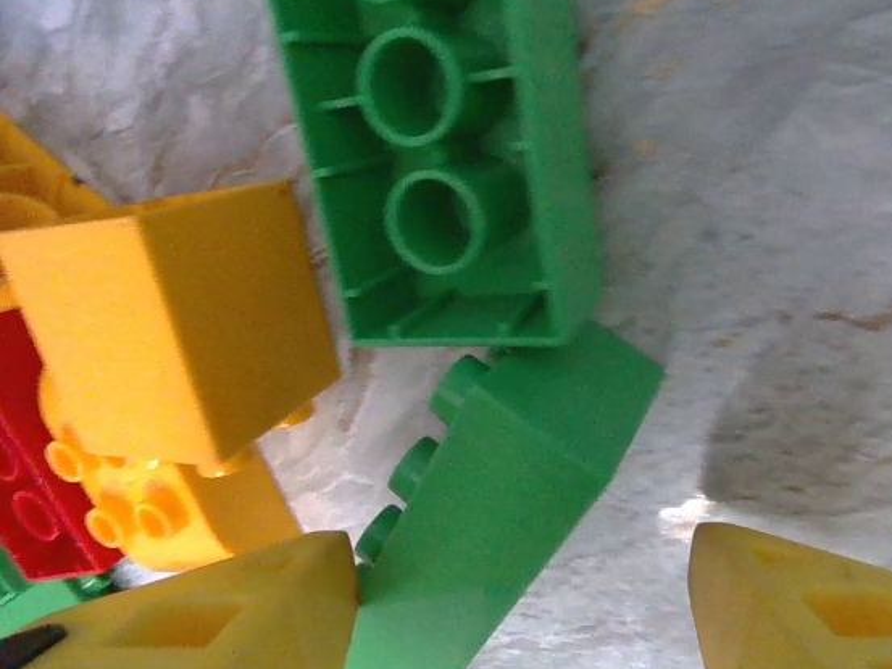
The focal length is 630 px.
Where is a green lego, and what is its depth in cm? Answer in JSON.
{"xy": [428, 45], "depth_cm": 7.1}
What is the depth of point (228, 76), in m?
0.106
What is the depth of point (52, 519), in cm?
13.8
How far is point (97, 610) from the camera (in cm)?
6.8
